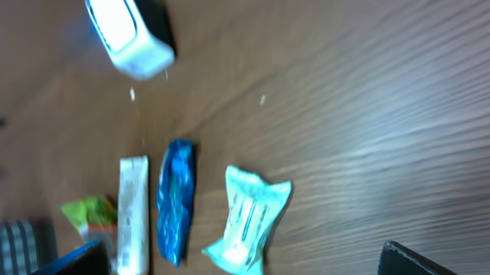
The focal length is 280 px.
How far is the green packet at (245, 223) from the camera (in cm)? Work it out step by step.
Actual size: about 12.7 cm
Edges: (231, 273), (259, 178)
Apparent size = sqrt((259 - 231)^2 + (273 - 178)^2) = 99 px
Depth = focal length * actual size / apparent size = 280 * 12.7 / 99 = 35.9 cm
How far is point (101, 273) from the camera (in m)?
0.09
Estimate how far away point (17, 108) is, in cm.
78.9
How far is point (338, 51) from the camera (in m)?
0.31
